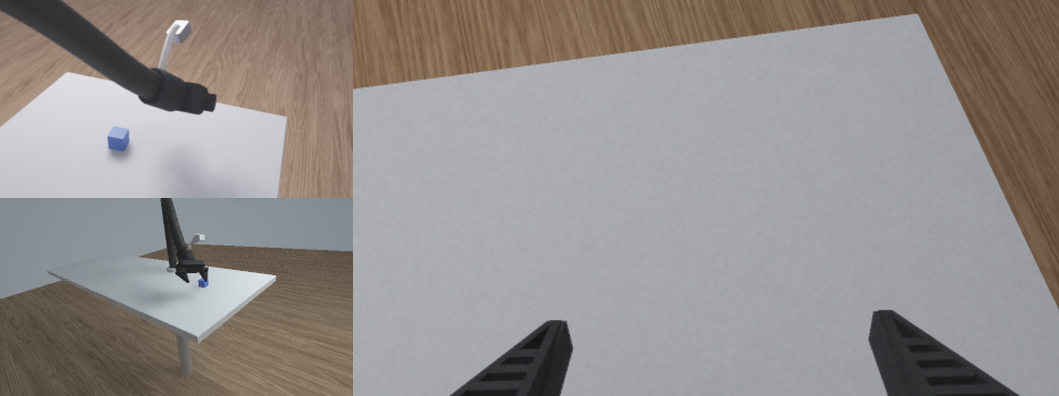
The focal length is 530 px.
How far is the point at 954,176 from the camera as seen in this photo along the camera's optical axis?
288 mm

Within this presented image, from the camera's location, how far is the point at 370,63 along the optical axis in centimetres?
115.6

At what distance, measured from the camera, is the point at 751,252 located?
0.821ft

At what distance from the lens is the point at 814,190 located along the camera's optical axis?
268 millimetres

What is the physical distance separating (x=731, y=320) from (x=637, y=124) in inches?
4.12

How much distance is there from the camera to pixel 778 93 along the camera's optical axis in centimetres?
28.4

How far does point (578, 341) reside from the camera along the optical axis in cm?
22.2

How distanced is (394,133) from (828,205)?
20.4cm

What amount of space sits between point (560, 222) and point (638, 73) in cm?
8.7

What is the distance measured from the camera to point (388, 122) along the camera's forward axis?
9.37 inches

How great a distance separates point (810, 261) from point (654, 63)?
0.420 feet

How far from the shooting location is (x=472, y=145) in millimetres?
242

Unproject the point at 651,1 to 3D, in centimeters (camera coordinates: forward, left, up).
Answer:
(135.2, 13.9, 49.8)

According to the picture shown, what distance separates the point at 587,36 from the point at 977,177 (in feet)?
3.762

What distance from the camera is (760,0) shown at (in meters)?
1.423

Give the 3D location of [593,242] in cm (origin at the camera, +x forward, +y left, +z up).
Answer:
(23.8, 5.0, -2.0)

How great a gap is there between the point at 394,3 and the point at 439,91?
119.3 cm

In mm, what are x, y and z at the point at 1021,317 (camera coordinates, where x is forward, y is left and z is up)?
(266, -159, -61)
